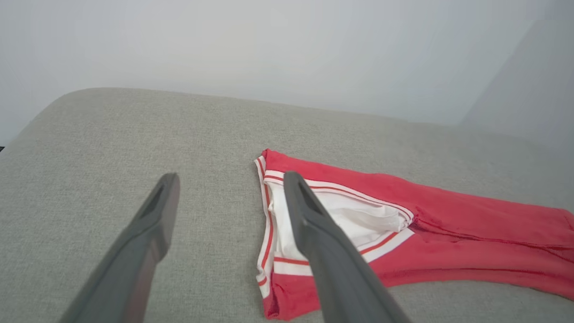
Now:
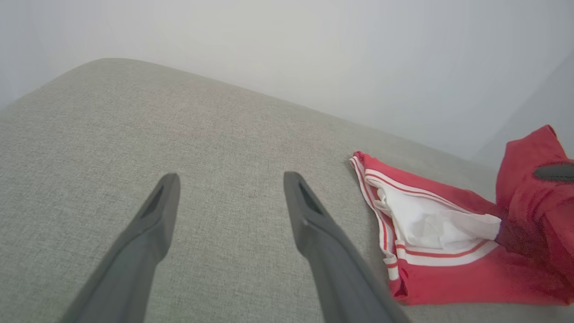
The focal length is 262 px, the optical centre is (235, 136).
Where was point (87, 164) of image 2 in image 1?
[66, 240]
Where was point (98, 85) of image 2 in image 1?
[65, 136]
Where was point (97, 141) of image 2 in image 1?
[73, 209]
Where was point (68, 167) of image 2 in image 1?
[46, 248]
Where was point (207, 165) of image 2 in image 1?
[190, 213]
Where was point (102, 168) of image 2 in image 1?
[82, 241]
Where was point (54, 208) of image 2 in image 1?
[40, 301]
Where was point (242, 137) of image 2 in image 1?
[223, 169]
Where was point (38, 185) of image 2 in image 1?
[19, 277]
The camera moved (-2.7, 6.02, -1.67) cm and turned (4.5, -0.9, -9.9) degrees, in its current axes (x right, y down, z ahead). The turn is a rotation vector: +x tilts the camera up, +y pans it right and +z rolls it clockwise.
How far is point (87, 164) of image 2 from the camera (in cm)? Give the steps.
Match in image 1: (66, 240)
Lens distortion: small
With the camera's turn undone = (66, 240) rotated by (-4.5, 0.9, 9.9) degrees = (49, 232)
Parallax in y = 232 − 164 = 68 px
Pixels from centre = 232 − 136 = 96 px
Depth = (focal length × move down − pixels from centre × move ahead) ÷ parallax = (262 × 6.02 − 96 × (-1.67)) ÷ 68 = (1577.24 − (-160.32)) ÷ 68 = 1737.56 ÷ 68 = 25.6 cm
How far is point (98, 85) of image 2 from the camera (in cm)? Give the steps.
Match in image 1: (65, 136)
Lens distortion: small
With the camera's turn undone = (65, 136) rotated by (-4.5, 0.9, 9.9) degrees = (72, 128)
Parallax in y = 128 − 85 = 43 px
Pixels from centre = 128 − 136 = -8 px
Depth = (focal length × move down − pixels from centre × move ahead) ÷ parallax = (262 × 6.02 − (-8) × (-1.67)) ÷ 43 = (1577.24 − 13.36) ÷ 43 = 1563.88 ÷ 43 = 36.4 cm
